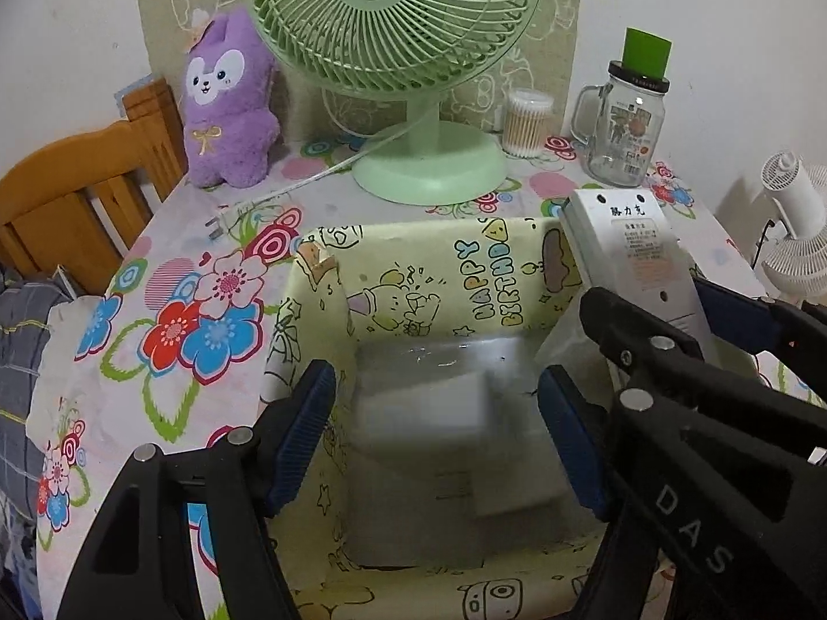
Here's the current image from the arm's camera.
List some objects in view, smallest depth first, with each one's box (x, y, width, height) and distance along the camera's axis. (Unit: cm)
1. purple plush toy: [183, 8, 97, 180]; 32.1 cm
2. glass mason jar mug: [572, 61, 97, 126]; 33.6 cm
3. cotton swab container: [502, 89, 52, 69]; 36.9 cm

